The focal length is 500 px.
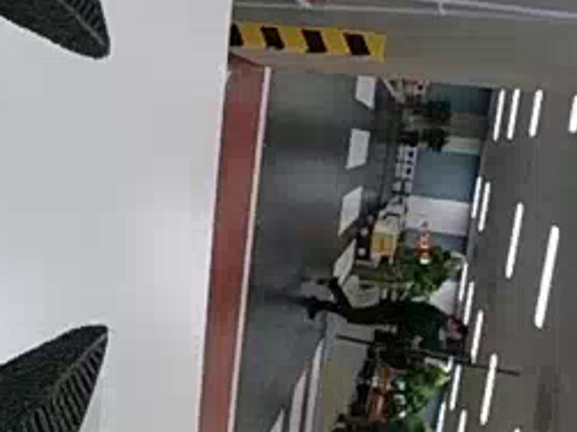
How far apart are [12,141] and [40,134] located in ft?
0.070

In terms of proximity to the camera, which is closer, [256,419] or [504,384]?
[256,419]

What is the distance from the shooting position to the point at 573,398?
186.46 inches

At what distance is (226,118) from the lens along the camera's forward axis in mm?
2595

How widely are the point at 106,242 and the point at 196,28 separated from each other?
22.3 centimetres

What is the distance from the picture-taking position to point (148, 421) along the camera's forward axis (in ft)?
1.685

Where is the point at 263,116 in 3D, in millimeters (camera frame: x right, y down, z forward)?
(-155, -636, 3137)

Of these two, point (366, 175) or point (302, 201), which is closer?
point (302, 201)

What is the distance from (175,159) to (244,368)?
325.3 cm

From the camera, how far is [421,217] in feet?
44.443

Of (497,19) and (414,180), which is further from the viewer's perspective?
(414,180)

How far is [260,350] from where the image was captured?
3.851 metres

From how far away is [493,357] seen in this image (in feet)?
28.220

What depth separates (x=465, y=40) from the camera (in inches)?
75.72

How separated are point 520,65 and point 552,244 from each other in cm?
481.7

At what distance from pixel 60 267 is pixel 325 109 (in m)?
4.661

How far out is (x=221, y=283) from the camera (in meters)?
2.880

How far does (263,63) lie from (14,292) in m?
2.559

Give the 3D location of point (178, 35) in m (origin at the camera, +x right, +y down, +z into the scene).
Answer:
(-0.099, -0.164, 0.447)

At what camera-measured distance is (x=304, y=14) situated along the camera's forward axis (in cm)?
208.5

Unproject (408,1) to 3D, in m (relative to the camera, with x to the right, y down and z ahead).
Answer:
(0.486, -0.873, 1.953)

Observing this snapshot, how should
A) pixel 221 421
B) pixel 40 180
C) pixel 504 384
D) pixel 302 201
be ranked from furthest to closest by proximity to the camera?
pixel 504 384 → pixel 302 201 → pixel 221 421 → pixel 40 180

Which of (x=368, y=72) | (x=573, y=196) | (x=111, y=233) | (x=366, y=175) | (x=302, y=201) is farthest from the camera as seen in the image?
(x=366, y=175)
